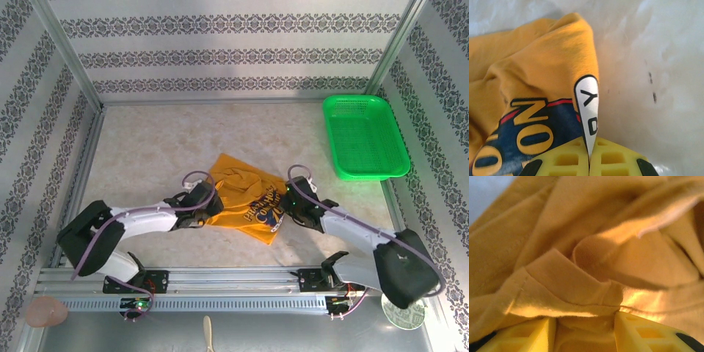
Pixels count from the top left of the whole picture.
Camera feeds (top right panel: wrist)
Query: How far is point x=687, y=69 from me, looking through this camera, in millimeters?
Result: The camera is 90 mm from point x=687, y=69.
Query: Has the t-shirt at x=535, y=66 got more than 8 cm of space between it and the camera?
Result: yep
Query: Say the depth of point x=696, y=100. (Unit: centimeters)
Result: 8.9 cm.
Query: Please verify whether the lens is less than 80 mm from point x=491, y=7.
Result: nope
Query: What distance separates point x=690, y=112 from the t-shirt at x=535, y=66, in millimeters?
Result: Roughly 113 mm in a straight line.
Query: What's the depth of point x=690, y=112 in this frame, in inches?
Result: Its depth is about 3.6 in.
